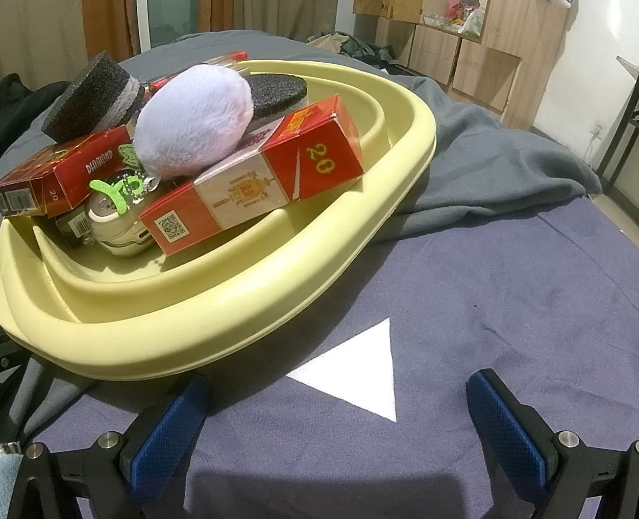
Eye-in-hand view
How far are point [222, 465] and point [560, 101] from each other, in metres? 2.166 m
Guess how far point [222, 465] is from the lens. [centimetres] 9.2 cm
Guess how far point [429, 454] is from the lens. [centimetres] 9.5 cm
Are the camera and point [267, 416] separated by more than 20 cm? nope
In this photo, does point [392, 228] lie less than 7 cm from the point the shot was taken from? nope
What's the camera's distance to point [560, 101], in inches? 51.3 in
